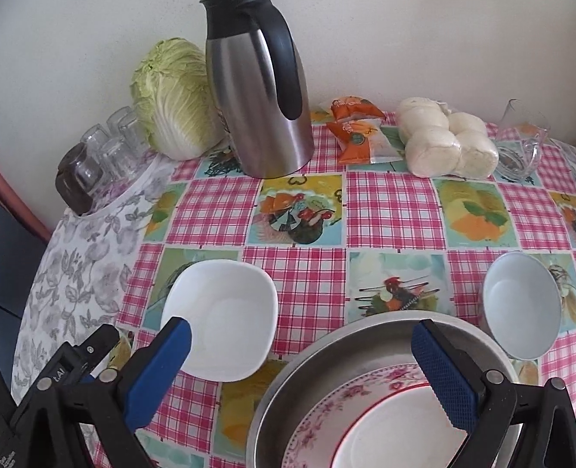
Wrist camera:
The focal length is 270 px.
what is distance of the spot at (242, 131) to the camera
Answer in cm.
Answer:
32.5
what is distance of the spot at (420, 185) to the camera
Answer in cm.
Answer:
32.9
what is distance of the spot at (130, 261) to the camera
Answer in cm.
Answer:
34.4
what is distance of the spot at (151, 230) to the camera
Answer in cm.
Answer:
36.9
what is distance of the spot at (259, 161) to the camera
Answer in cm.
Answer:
36.4
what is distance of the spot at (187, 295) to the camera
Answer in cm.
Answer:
25.0
